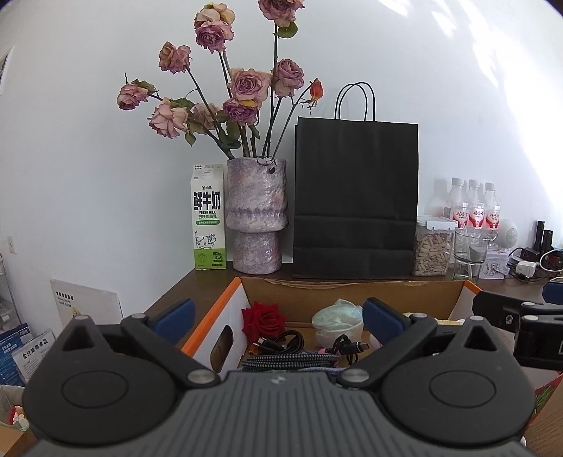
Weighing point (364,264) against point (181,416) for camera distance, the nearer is point (181,416).
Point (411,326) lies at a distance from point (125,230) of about 78.0 centimetres.
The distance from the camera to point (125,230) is 68.4 centimetres.
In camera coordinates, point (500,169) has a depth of 53.7 centimetres.
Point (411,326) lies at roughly 9.3 centimetres from the camera.
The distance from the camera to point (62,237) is 72.3 centimetres.
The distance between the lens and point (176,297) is 43.2 centimetres.
